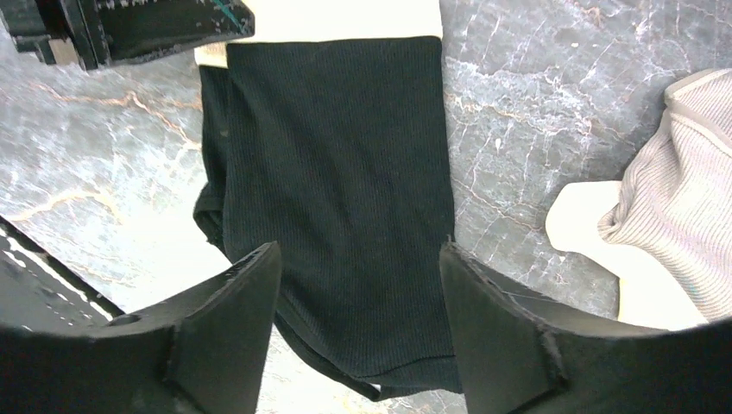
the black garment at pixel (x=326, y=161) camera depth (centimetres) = 22
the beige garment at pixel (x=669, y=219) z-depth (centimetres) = 17
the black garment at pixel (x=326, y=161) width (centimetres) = 15
